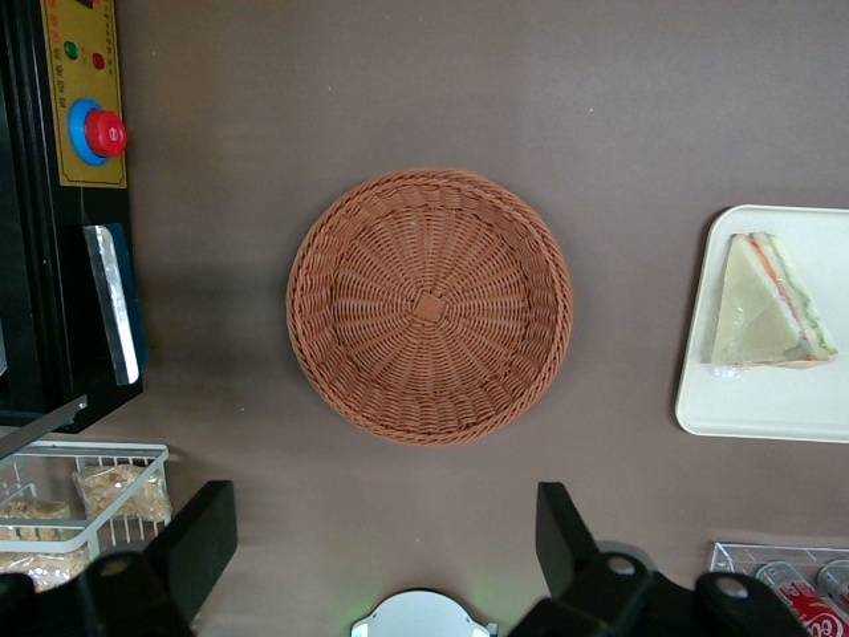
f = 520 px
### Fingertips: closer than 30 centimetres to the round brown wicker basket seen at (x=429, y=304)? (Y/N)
N.

